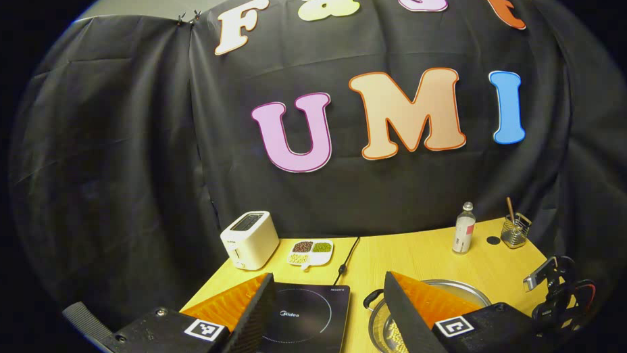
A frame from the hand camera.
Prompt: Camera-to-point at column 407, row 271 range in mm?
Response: 540

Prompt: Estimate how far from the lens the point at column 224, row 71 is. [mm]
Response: 777

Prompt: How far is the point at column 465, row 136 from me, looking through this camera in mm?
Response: 570

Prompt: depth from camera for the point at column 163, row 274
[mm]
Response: 645

